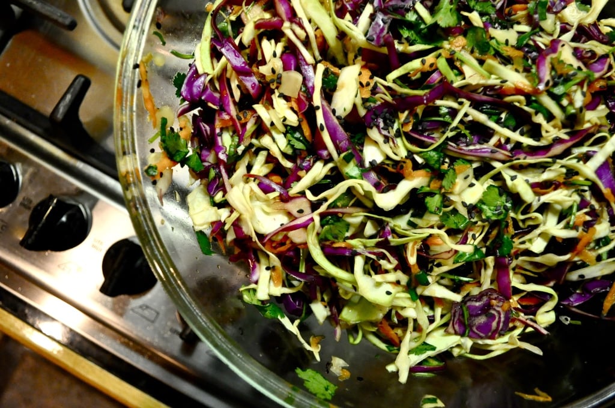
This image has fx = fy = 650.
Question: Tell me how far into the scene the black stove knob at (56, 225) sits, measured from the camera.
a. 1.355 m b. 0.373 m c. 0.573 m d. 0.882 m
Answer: b.

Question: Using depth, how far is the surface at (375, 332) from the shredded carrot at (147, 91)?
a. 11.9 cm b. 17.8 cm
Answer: b.

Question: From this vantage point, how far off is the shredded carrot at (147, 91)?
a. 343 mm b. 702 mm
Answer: a.

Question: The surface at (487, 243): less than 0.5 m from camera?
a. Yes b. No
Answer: a.

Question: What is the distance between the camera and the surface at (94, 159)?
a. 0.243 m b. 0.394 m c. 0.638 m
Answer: b.

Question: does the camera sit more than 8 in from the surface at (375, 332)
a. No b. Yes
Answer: b.

